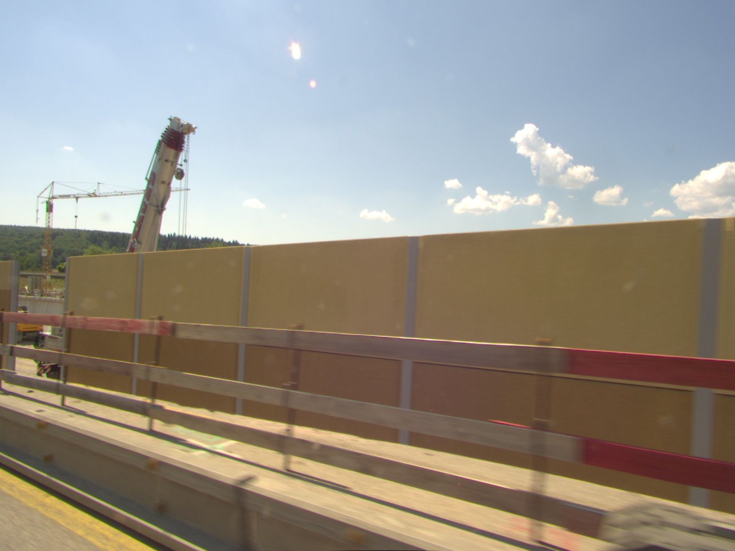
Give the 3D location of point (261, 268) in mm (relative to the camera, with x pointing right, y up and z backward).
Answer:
(-2710, 171, -11717)

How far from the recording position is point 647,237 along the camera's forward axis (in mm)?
6914

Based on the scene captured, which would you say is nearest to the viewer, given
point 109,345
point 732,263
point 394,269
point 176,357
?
point 732,263

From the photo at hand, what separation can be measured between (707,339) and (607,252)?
6.00 feet

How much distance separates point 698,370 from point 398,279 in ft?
17.4

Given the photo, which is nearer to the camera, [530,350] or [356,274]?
[530,350]

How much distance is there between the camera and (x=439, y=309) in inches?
348

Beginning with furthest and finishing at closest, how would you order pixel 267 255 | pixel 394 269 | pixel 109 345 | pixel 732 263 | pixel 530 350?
pixel 109 345, pixel 267 255, pixel 394 269, pixel 530 350, pixel 732 263

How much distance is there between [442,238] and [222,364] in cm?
720

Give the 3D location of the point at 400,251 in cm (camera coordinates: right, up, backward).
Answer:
(70, 48, -940)

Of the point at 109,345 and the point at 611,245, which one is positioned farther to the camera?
the point at 109,345

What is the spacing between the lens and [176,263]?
45.3ft

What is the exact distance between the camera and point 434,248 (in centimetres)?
895

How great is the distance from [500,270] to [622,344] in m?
2.30

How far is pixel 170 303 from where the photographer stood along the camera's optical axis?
1392cm

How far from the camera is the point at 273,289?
37.6ft

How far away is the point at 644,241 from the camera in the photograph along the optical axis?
6.93 meters

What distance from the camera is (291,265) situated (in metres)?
11.2

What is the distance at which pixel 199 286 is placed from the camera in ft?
43.1

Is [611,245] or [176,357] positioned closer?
[611,245]

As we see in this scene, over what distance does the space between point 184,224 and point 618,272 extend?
21.1m

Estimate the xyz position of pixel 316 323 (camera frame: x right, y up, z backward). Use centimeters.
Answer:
(-118, -109, -1060)

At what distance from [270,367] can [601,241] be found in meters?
7.98
